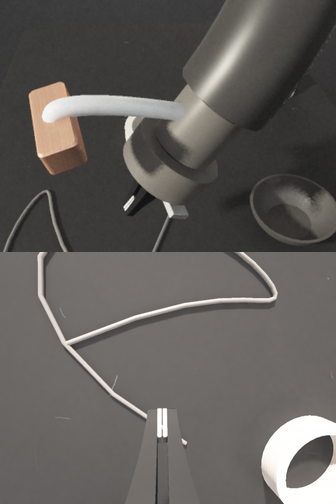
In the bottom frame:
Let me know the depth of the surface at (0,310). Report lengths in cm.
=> 15.1 cm.
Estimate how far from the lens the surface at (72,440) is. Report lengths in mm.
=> 178 mm.
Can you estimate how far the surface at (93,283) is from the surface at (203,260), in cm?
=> 8.9 cm.
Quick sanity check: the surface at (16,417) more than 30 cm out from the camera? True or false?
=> False.
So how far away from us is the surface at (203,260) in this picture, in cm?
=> 16.6 cm.
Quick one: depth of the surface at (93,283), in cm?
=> 15.7 cm.
